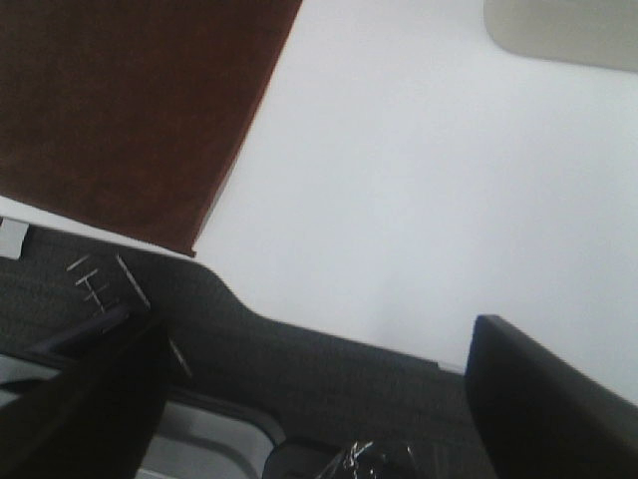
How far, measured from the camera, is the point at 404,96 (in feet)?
1.076

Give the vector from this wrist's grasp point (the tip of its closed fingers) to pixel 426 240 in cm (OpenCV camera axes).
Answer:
(6.5, -2.0, 18.4)

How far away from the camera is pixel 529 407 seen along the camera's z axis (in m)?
0.092

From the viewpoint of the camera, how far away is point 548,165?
31.5 cm

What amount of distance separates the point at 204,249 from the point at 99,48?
15.5cm

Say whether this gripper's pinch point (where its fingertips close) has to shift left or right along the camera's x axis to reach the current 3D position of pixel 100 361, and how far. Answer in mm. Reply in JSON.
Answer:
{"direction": "left", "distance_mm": 40}

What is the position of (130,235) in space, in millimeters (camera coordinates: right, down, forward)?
(-115, 8, 306)

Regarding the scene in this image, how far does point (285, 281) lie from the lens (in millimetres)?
297

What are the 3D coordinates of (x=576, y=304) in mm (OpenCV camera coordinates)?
(151, 48, 296)

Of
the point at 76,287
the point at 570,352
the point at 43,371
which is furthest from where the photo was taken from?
the point at 76,287

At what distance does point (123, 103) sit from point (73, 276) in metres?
0.800

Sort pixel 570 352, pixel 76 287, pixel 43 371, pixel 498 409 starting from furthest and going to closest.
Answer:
pixel 76 287
pixel 43 371
pixel 570 352
pixel 498 409

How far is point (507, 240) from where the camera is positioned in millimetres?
304

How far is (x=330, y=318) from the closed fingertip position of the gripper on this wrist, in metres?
0.174

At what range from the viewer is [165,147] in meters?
0.317

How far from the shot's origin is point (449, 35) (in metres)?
0.338

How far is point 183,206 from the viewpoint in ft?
1.015

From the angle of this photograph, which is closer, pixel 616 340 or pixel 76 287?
pixel 616 340

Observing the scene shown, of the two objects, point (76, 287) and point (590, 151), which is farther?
point (76, 287)

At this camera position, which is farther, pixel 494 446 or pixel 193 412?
pixel 193 412

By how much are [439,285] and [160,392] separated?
213mm

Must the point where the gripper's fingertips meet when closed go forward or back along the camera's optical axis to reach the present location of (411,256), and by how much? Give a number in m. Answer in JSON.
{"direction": "forward", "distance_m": 0.181}

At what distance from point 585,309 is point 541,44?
16.7 cm

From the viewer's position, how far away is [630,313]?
294 millimetres

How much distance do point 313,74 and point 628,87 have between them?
203mm

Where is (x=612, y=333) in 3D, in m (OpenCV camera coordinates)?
(0.169, 0.064, 0.291)

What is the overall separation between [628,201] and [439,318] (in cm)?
13.9
